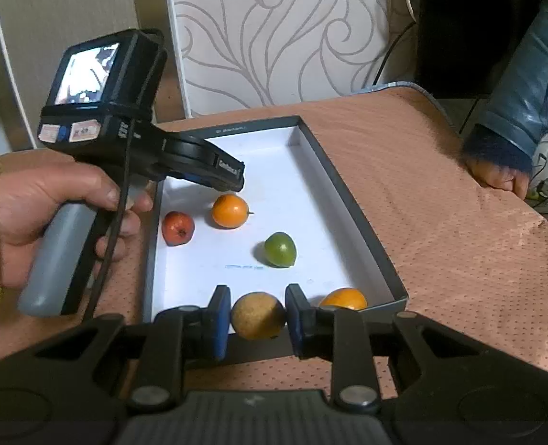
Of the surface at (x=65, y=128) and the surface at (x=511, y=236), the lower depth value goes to the surface at (x=65, y=128).
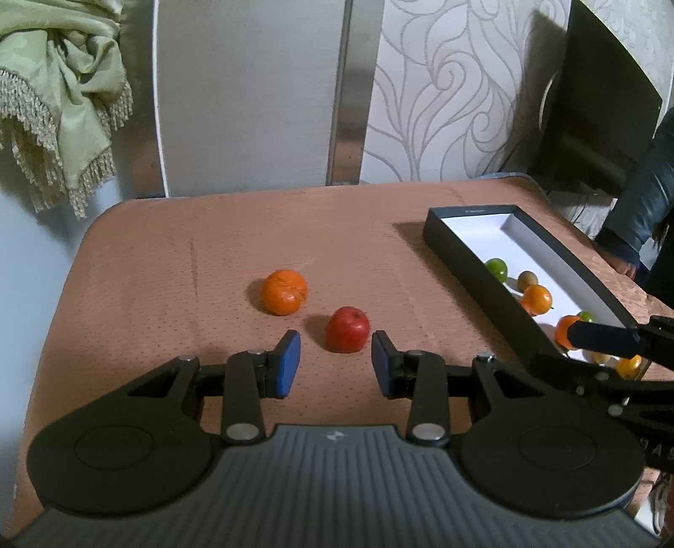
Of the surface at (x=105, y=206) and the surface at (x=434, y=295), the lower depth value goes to the surface at (x=434, y=295).
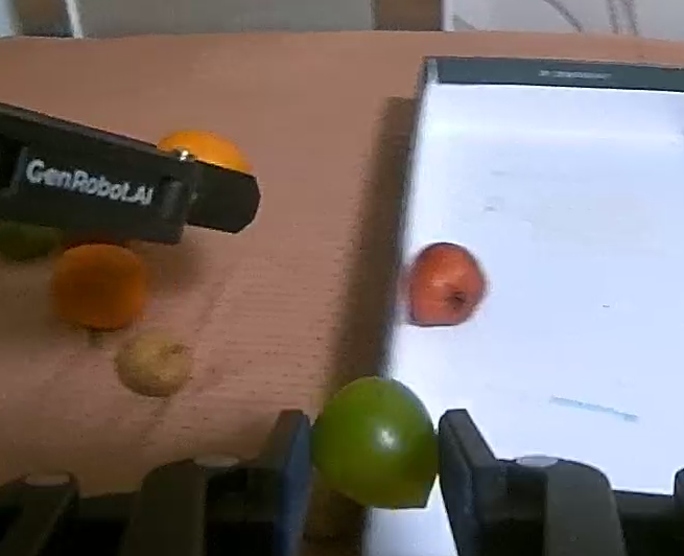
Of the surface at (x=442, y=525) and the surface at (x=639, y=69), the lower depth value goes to the surface at (x=442, y=525).
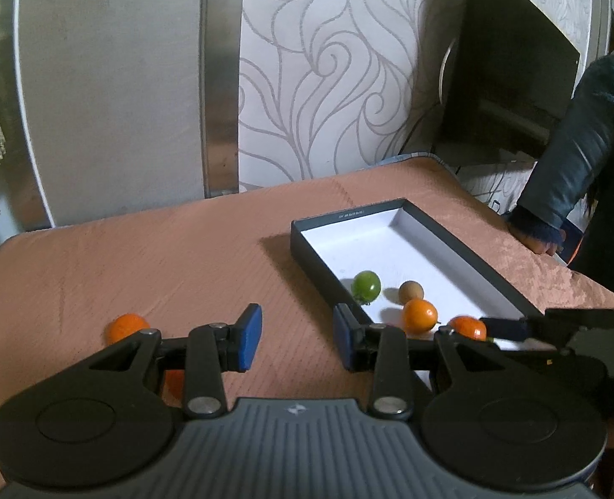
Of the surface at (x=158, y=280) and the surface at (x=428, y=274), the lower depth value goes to the surface at (x=158, y=280).
